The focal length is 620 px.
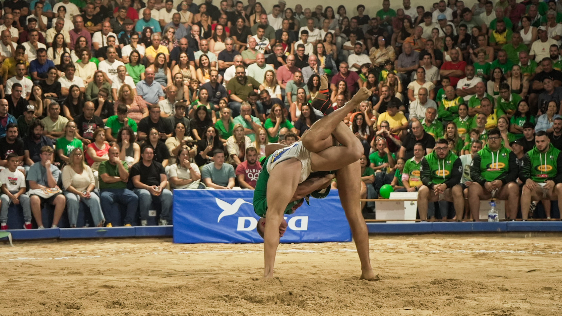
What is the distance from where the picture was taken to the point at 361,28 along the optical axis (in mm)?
16827

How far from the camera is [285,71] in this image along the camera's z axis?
48.8 ft

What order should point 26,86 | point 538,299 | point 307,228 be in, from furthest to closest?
point 26,86 > point 307,228 > point 538,299

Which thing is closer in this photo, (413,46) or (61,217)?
(61,217)

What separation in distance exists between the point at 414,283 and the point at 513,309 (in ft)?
3.91

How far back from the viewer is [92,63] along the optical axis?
13531 mm

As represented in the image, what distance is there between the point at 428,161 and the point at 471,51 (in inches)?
196

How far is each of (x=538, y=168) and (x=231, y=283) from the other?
292 inches

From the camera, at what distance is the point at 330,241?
31.9ft

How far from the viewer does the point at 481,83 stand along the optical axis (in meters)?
13.1

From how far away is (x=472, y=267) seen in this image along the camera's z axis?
636cm

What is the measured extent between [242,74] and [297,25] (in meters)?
3.38

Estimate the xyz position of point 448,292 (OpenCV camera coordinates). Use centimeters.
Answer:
(127, 102, 467)

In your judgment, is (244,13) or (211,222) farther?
(244,13)

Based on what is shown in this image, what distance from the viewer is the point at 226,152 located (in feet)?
39.9

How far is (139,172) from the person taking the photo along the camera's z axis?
10837 millimetres

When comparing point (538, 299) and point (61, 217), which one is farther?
point (61, 217)

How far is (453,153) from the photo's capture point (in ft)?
36.3

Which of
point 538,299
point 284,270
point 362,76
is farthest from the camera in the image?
point 362,76

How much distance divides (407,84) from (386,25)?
2.69m

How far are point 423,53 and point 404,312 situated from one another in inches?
462

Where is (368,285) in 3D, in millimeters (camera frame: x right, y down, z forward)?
(721, 1056, 5089)

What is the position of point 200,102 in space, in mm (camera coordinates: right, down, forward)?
(-1729, -1191, 13213)
